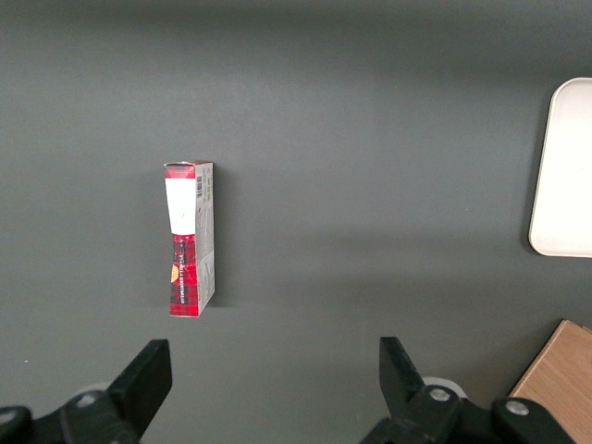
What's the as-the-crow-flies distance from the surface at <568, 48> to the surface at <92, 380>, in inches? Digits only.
35.1
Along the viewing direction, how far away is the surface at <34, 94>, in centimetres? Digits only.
50.9
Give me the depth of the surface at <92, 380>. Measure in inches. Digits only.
23.7
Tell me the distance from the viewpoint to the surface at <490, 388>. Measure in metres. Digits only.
0.607
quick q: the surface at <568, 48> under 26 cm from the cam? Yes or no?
no
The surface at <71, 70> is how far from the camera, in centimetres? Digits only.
50.3
